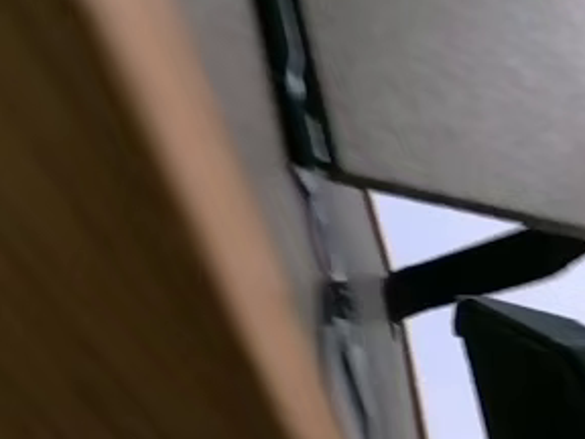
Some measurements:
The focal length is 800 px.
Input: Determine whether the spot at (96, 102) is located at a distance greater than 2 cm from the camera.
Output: Yes.
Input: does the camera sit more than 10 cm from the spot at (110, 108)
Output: No.
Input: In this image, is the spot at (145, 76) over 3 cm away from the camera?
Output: Yes.
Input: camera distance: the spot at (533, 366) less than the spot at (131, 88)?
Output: No.
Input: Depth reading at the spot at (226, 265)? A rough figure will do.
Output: Roughly 5 cm.
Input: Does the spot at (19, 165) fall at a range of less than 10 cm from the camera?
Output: Yes.
